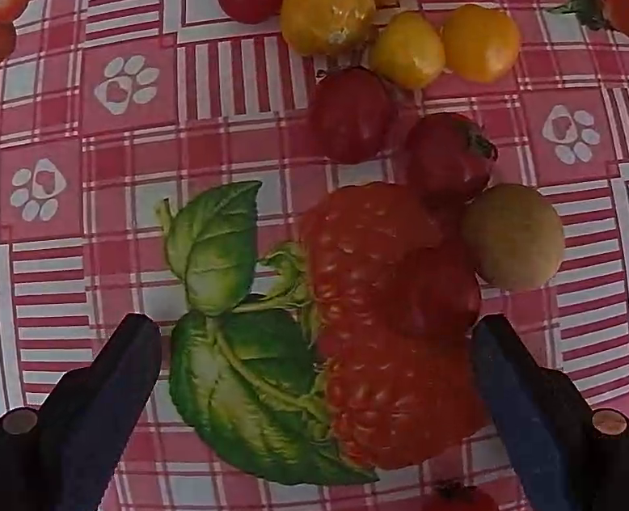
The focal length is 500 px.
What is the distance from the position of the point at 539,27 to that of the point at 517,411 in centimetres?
11.5

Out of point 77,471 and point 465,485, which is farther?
point 465,485

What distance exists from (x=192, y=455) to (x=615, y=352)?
0.12 m

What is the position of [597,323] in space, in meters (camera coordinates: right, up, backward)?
(0.081, -0.022, -0.127)

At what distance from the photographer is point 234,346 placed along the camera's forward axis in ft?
0.41

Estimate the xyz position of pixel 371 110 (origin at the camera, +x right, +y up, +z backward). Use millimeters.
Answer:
(13, 34, -113)

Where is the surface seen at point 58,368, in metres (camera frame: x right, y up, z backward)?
(-0.070, -0.033, -0.124)

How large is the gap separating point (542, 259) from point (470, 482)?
2.54 inches

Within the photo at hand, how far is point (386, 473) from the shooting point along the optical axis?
0.12 m

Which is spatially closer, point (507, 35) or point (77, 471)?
point (77, 471)

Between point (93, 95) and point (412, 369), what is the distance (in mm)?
117

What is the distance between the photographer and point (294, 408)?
0.408 feet

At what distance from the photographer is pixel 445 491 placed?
0.373ft

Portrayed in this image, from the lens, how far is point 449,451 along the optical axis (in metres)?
0.12

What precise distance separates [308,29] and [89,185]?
7.3cm

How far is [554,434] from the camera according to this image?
0.243 feet

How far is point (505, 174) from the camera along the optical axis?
0.13 m

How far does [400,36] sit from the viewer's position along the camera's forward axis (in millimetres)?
114

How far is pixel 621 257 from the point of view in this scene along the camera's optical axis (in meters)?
0.13

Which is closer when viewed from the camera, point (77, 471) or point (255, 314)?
point (77, 471)

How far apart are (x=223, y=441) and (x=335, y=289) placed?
5.0 centimetres
